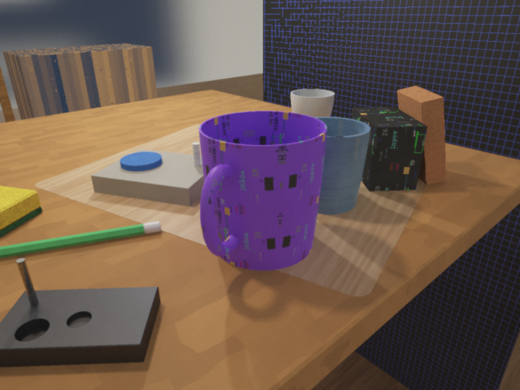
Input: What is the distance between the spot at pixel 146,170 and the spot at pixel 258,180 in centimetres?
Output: 22.0 cm
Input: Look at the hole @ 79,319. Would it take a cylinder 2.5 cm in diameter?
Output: no
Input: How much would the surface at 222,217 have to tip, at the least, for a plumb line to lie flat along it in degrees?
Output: 4°
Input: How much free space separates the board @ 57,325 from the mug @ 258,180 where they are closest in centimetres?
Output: 4.3 cm
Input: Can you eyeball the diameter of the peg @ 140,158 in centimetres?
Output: 4.8 cm
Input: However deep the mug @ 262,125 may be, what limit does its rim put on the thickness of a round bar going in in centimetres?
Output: 9.6 cm
